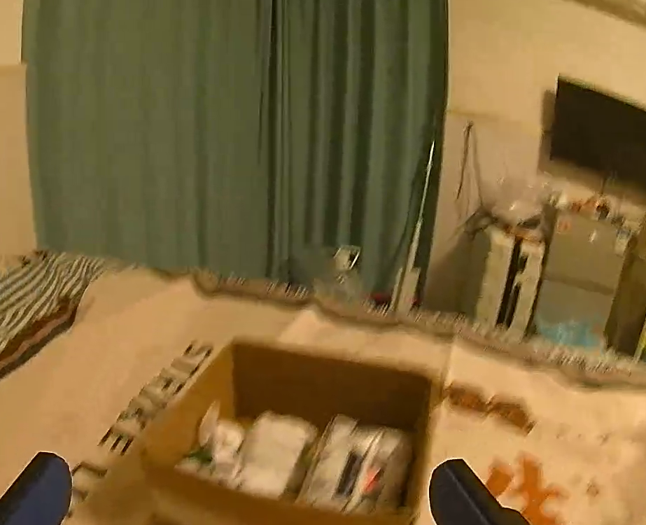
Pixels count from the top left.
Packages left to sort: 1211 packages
**Question:** Along the optical axis, what's the offset from the cardboard box at [288, 511] to the point at [318, 340] in centimetres? A rough figure will do.
**Answer:** 38

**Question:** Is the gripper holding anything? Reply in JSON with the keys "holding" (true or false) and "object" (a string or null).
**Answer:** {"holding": false, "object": null}

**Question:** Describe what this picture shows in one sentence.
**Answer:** An open cardboard box with several packages inside sits on a light-coloured bed cover in a room with green curtains, a wall-mounted screen and some appliances in the background.

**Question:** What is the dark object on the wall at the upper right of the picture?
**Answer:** It is a flat black screen, which looks like a television.

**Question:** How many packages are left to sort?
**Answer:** 1211 packages

**Question:** Is the point at [132, 449] at a shallower depth than the point at [358, 462]?
**Answer:** no

